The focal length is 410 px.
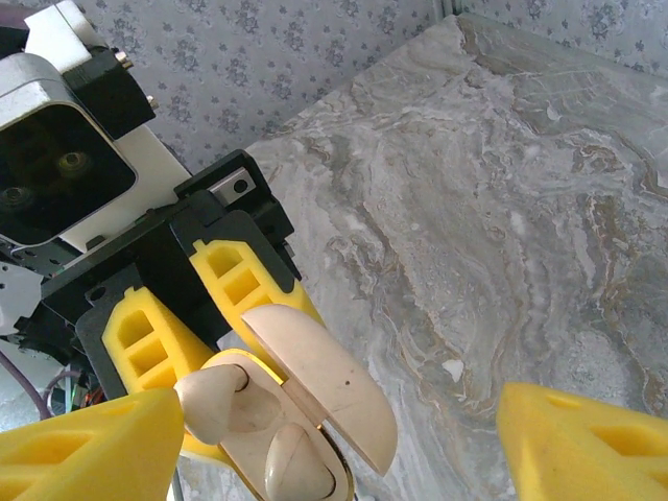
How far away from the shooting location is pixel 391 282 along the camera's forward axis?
1.509 ft

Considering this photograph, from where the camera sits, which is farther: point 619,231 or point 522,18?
point 522,18

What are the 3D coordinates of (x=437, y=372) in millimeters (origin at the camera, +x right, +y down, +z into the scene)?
(96, 116, 385)

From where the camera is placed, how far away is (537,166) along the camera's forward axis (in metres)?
0.481

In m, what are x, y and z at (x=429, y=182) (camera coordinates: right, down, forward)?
(0.120, -0.087, 0.524)

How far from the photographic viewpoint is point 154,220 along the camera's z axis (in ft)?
0.485

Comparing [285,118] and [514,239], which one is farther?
[285,118]

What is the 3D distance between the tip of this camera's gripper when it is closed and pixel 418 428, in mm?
306

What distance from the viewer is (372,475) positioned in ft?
1.164

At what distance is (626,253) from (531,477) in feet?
1.286

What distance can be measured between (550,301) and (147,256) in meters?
0.365

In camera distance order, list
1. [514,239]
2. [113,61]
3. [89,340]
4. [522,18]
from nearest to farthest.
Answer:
1. [113,61]
2. [89,340]
3. [514,239]
4. [522,18]

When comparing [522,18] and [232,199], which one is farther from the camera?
[522,18]

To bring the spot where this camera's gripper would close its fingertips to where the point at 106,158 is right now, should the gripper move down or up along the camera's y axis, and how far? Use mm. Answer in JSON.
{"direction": "up", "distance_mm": 61}

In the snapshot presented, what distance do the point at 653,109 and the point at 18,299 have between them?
74.0cm

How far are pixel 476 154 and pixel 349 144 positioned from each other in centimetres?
19.4

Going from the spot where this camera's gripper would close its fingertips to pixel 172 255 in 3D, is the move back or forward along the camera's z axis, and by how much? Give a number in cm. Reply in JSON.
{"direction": "forward", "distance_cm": 6.2}

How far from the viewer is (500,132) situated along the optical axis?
531mm

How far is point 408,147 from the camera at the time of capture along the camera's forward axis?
575mm

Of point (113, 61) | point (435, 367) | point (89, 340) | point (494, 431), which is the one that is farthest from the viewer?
point (435, 367)

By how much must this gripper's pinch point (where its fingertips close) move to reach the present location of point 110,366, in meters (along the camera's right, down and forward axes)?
(-0.072, 0.001, 0.034)

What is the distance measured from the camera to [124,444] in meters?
0.071

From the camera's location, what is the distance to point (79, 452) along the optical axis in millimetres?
64

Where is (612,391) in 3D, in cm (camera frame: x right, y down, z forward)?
(22.4, 11.5, 32.8)

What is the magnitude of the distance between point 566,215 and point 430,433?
0.874ft

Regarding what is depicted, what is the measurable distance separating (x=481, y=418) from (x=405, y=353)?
3.56 inches

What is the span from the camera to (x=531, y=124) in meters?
0.521
